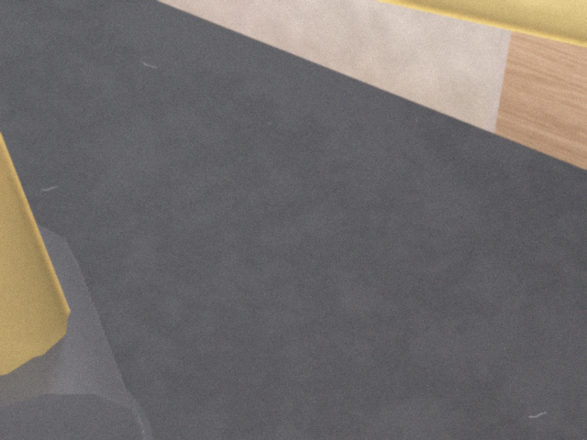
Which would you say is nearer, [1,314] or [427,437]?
[1,314]

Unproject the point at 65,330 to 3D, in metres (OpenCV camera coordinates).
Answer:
(-0.098, 0.048, 0.614)

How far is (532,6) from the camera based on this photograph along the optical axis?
16.13 inches

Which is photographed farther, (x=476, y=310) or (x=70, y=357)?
(x=476, y=310)

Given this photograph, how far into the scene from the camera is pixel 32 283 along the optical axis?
0.576 meters

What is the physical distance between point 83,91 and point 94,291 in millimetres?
176

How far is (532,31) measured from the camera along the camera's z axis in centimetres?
42.7

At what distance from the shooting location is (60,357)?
23.66 inches

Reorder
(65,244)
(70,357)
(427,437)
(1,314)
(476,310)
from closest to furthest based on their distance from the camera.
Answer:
(1,314) → (70,357) → (65,244) → (427,437) → (476,310)

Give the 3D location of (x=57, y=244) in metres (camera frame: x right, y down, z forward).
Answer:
(-0.111, 0.011, 0.666)

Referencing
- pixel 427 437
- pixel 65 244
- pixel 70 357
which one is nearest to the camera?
pixel 70 357

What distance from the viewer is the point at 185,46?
3.175 ft

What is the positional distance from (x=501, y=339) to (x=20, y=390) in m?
0.311

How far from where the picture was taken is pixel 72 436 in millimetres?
608

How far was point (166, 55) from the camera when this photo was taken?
96.0cm

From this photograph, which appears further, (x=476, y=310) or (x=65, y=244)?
(x=476, y=310)

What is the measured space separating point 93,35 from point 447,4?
59.1cm

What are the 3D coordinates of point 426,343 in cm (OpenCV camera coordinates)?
(7.4, 6.9, 79.2)

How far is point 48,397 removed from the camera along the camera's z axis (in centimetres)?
58.3

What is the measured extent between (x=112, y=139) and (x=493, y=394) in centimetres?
29.8

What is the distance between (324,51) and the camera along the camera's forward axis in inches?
76.38

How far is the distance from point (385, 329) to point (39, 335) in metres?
0.260
